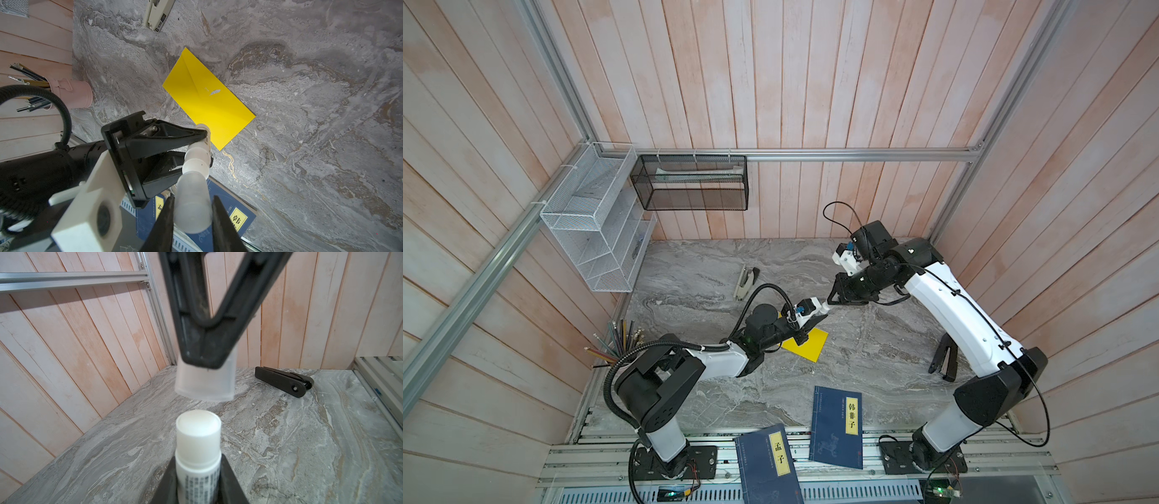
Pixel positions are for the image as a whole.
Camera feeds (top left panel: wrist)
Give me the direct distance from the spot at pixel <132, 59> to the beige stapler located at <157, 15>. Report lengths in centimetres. about 13.6cm
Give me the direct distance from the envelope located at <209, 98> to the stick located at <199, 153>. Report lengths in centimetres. about 22.1cm
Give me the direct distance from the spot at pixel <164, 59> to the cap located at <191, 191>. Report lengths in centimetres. about 35.1cm
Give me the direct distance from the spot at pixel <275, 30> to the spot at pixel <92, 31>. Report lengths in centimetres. about 54.2cm
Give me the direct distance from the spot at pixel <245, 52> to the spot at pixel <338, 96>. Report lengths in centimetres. about 17.3cm
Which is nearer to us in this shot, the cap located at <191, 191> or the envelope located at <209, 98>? the cap
